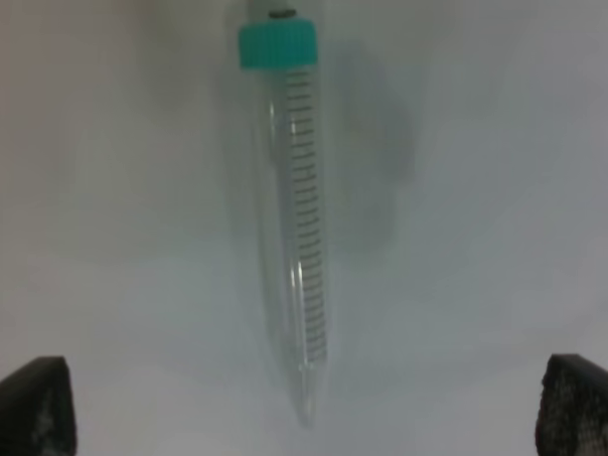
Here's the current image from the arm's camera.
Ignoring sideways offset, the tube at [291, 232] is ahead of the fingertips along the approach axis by 8.1 cm.
